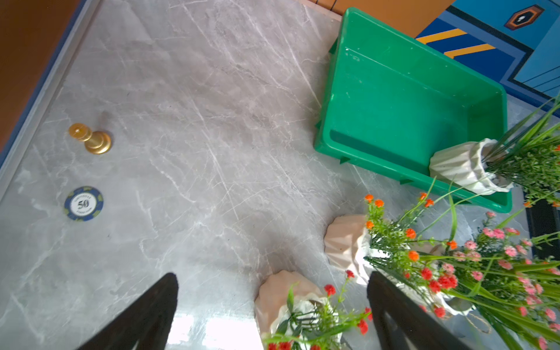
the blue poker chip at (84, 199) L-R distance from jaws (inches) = left by 9
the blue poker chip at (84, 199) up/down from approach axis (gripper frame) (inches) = down by 2
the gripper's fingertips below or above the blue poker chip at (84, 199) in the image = below
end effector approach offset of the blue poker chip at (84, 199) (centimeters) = 14
